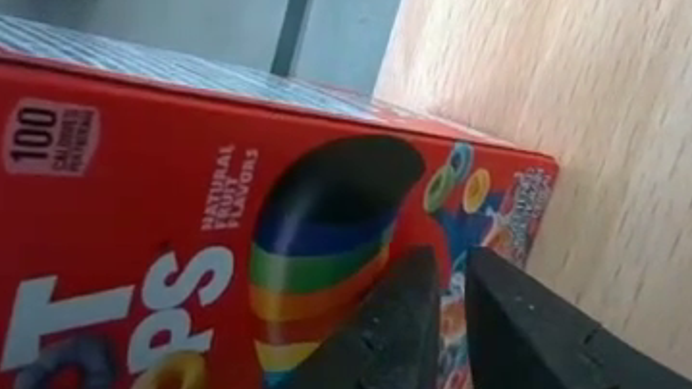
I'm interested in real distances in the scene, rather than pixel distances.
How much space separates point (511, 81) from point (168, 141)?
10.3 cm

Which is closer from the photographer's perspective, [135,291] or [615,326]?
[135,291]

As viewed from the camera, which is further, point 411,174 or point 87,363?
point 411,174

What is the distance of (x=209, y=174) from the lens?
0.070m

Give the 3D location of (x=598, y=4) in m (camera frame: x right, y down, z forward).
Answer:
(0.056, -0.042, 0.133)

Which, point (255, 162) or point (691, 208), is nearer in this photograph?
point (255, 162)

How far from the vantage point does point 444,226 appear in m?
0.110

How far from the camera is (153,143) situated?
0.063 meters

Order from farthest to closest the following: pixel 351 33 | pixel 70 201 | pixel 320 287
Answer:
pixel 351 33 > pixel 320 287 > pixel 70 201

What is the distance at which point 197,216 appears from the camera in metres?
0.071

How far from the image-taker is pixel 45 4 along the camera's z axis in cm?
252.1

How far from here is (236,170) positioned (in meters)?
0.072

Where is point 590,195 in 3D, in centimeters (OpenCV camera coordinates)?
(5.4, 0.0, 13.5)

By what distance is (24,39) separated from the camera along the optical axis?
0.208 feet

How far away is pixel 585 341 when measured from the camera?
0.226 feet

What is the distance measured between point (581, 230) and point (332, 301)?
70mm

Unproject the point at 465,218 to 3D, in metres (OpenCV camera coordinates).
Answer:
(0.022, 0.004, 0.116)

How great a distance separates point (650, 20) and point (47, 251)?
12.1 cm

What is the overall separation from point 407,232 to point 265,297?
2.9cm

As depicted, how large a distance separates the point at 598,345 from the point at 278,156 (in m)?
0.043

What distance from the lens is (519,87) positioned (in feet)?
0.479

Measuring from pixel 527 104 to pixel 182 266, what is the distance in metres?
0.100

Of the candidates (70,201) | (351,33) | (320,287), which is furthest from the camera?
(351,33)
